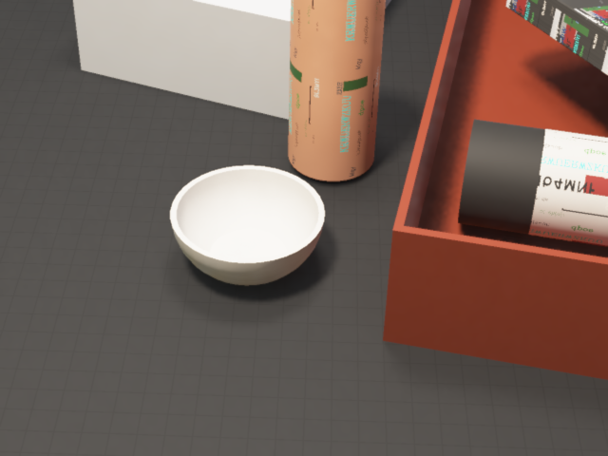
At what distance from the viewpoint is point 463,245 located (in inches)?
21.88

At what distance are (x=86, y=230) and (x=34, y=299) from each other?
0.062 metres

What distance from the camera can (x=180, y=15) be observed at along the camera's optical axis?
741 millimetres

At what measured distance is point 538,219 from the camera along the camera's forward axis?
2.098 ft

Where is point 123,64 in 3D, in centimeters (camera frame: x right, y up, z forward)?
(-12.1, 11.0, 78.3)

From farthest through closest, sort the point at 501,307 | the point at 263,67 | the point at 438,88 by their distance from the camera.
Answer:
the point at 263,67
the point at 438,88
the point at 501,307

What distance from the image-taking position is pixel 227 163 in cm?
72.3

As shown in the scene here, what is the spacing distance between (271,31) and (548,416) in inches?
11.71

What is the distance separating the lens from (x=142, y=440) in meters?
0.553

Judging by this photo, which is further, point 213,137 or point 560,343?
point 213,137

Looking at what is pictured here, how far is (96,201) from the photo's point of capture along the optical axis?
69.1 centimetres

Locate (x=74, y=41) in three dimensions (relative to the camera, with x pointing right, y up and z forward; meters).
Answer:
(-0.163, 0.133, 0.830)

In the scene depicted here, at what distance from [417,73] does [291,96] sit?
15.1cm

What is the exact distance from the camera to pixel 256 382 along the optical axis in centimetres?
58.3

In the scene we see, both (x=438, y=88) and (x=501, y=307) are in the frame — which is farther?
(x=438, y=88)

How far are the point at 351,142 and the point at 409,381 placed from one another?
165 millimetres

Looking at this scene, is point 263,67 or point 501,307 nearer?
point 501,307

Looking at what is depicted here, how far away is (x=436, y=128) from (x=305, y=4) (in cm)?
12.1

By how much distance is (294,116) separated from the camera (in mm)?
690

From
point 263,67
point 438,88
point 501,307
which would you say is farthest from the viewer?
point 263,67

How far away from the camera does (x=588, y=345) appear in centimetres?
57.8

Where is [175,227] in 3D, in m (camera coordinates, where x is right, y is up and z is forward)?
(-0.068, 0.000, 0.621)

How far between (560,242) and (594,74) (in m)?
0.187
